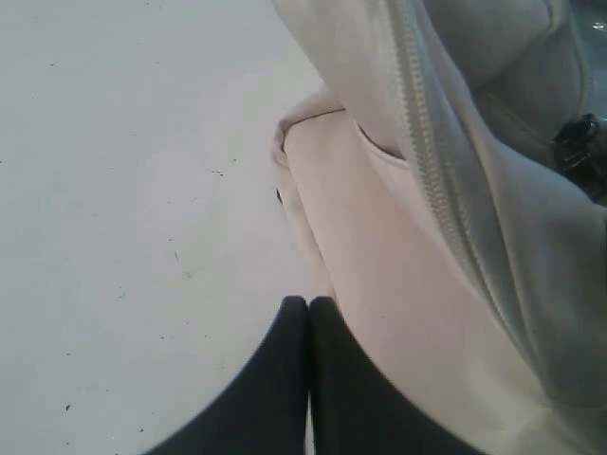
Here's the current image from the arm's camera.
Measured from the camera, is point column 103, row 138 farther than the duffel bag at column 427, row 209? yes
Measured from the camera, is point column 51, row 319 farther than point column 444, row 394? yes
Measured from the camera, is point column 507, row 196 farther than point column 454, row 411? no
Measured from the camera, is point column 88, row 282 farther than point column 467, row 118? yes
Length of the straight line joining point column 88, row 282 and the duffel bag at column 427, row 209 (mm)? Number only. 207
